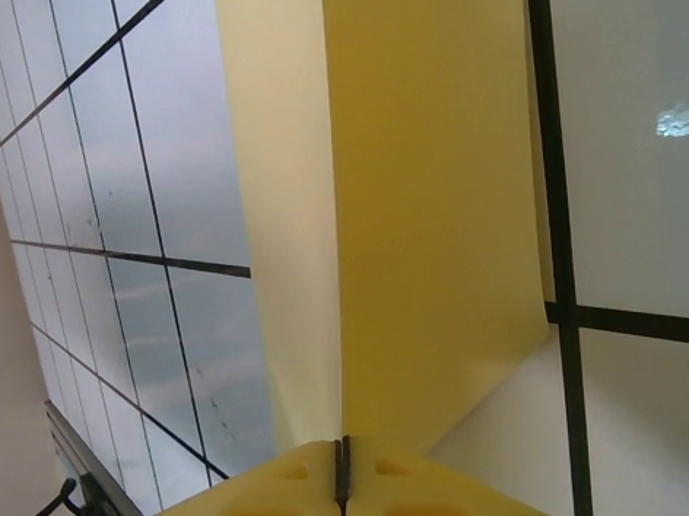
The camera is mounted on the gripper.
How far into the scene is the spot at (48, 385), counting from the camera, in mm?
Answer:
about 683 mm
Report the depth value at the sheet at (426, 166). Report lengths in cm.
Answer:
about 9 cm
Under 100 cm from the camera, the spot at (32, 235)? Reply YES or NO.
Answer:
YES
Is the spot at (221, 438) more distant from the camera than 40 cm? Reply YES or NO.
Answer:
NO
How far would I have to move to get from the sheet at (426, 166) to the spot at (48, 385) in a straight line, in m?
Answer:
about 0.72 m
